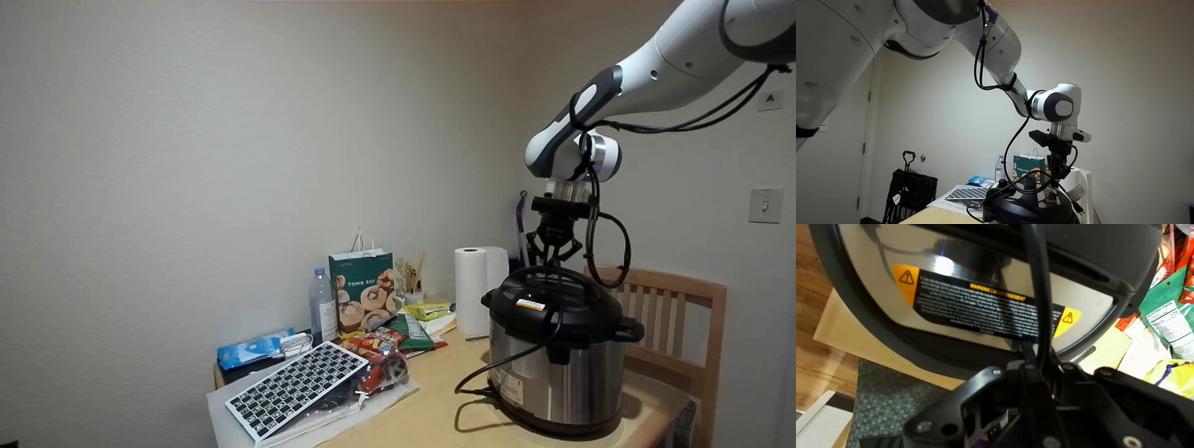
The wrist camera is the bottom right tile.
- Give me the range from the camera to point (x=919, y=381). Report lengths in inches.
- 30.6 inches, roughly.
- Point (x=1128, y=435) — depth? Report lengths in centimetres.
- I'd say 7.1 centimetres.
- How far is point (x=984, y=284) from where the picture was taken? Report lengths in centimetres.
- 15.8 centimetres from the camera.
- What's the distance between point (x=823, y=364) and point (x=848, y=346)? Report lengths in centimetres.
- The distance is about 98.7 centimetres.
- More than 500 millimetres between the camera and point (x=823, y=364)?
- yes
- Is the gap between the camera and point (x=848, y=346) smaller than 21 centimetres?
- no
